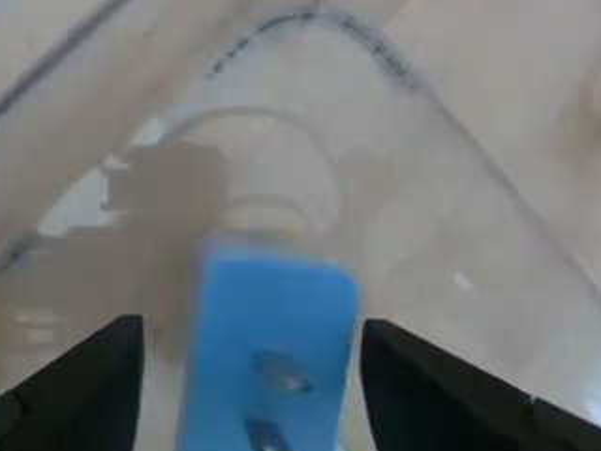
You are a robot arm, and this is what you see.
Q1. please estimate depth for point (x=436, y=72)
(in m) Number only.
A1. 0.174

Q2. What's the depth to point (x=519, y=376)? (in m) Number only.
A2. 0.185

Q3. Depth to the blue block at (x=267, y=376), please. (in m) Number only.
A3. 0.112

